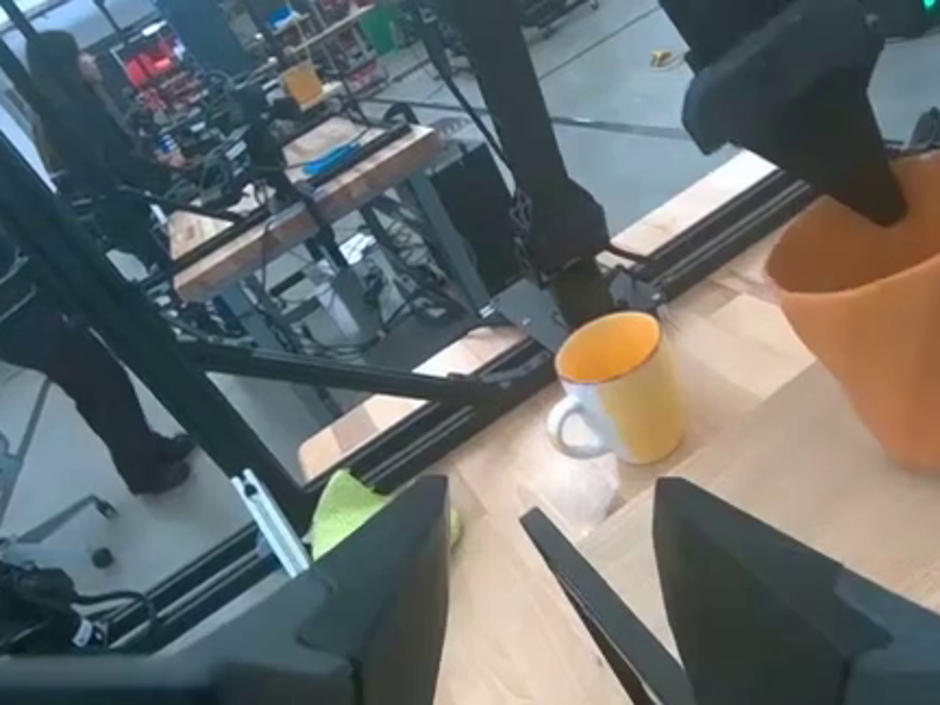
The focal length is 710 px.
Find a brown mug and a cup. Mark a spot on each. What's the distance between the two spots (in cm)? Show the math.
Brown mug: pixel (921, 307), depth ≈ 22.7 cm
Cup: pixel (621, 394), depth ≈ 52.0 cm
Difference across the image ≈ 5.6 cm
Depth difference = 52.0 − 22.7 = 29.3 cm
Distance = √(difference across the image² + depth difference²) = √(5.6² + 29.3²) = 29.8 cm
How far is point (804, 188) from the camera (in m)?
0.782
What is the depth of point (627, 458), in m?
0.577
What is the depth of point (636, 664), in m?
0.256
